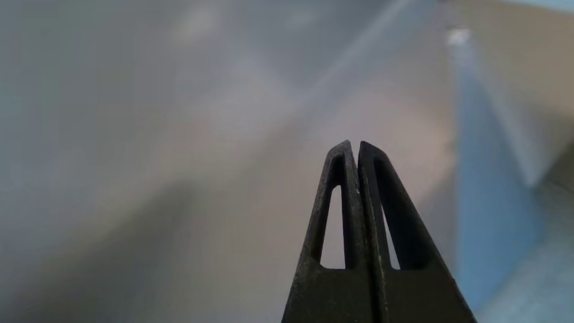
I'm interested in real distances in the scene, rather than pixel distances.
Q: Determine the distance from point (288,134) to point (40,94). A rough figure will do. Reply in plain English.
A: Just about 0.28m.
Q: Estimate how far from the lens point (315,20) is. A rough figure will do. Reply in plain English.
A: 0.47m, roughly.
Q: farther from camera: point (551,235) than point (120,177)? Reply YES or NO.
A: YES
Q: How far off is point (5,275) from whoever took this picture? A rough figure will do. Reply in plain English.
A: 0.45m or so.
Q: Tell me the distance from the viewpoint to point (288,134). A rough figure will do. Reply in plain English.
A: I'd say 0.52m.
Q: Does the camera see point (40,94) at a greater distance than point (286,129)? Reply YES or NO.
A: NO
